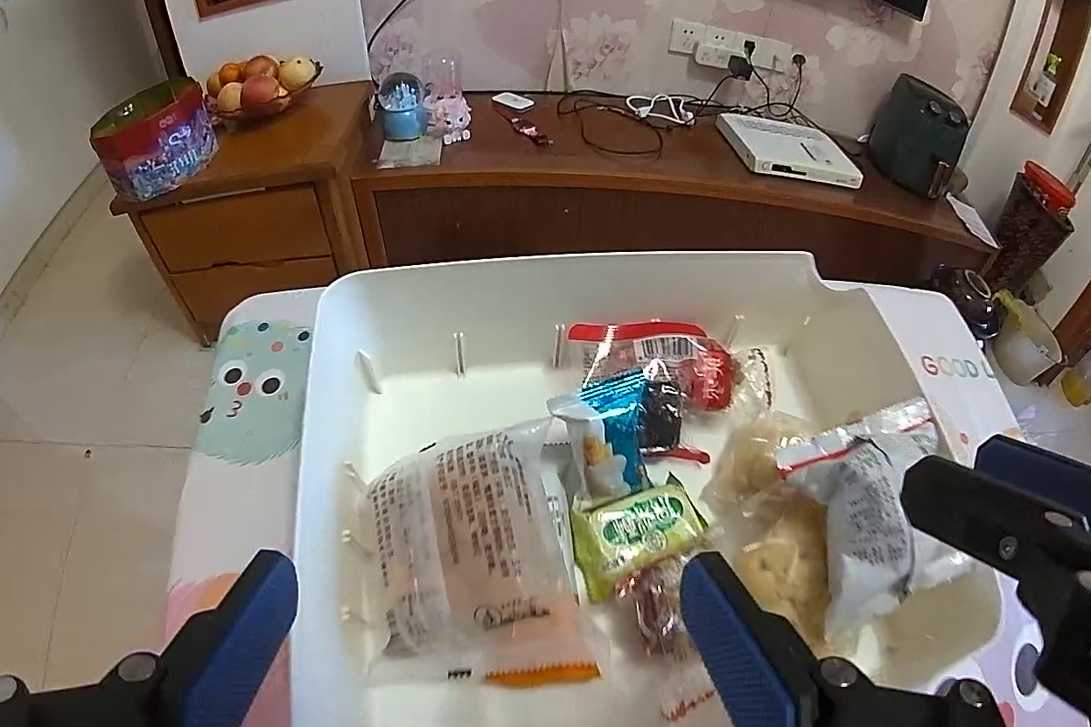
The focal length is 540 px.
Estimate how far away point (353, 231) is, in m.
1.021
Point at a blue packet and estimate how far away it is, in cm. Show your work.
Pixel: (604, 411)
Opposite edges: (594, 383), (625, 495)
Size in pixels = √((625 − 594)² + (495 − 383)²) = 116 px
Real size ≈ 5.9 cm
Distance from the camera = focal length × real size ÷ size in pixels = 540 × 5.9 ÷ 116 = 27.5 cm
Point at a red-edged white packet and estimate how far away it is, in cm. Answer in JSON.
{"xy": [604, 348], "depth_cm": 30.3}
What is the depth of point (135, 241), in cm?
151.9
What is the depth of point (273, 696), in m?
0.232
